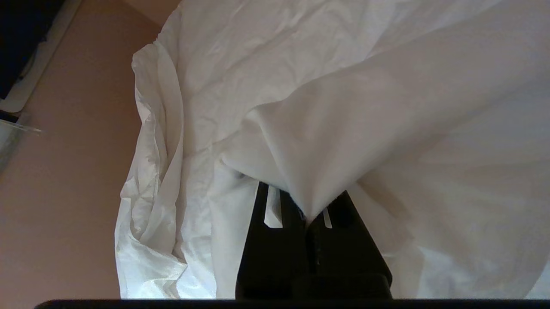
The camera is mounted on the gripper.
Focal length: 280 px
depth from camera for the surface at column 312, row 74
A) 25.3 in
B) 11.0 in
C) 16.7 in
A
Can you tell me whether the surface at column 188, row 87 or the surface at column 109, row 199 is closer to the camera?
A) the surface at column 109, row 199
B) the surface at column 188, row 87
B
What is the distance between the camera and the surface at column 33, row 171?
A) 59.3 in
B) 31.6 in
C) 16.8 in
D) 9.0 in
A
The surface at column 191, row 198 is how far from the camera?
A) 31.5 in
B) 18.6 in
A
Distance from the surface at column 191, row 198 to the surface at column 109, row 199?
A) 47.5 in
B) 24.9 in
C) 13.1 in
A
